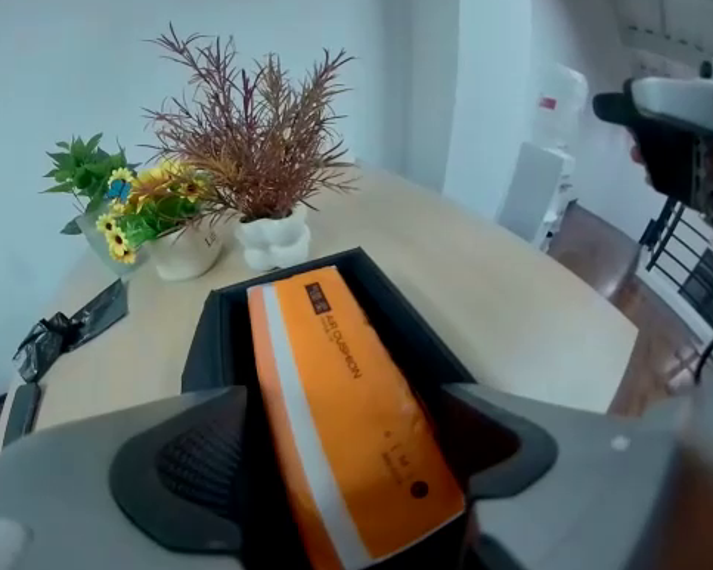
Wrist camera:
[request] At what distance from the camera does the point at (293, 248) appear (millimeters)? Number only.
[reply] 289
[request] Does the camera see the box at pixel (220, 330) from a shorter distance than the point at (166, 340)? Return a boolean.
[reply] true
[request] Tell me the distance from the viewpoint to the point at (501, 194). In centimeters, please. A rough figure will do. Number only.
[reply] 105
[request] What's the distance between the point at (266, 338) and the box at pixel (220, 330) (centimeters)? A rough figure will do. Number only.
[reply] 5
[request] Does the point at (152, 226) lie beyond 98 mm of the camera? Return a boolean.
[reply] true
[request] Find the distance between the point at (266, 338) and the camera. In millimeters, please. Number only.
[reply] 95
